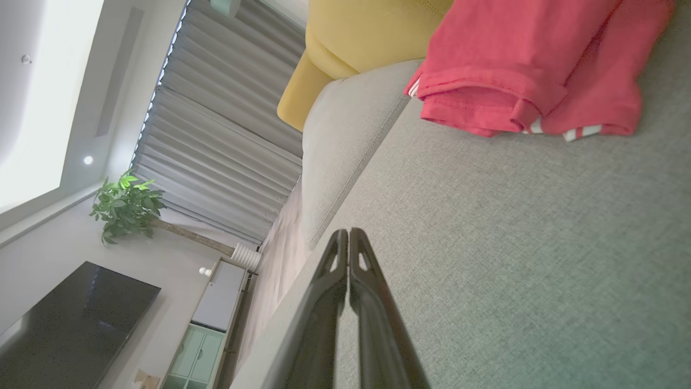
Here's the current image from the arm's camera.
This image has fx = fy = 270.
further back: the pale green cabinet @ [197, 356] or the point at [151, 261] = The point at [151, 261].
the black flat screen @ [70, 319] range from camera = 1.93 m.
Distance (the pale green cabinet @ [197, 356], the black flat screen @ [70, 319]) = 1.00 m.
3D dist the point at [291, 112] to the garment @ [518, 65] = 2.74 m.
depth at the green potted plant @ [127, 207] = 2.80 m.
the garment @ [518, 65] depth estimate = 0.15 m.
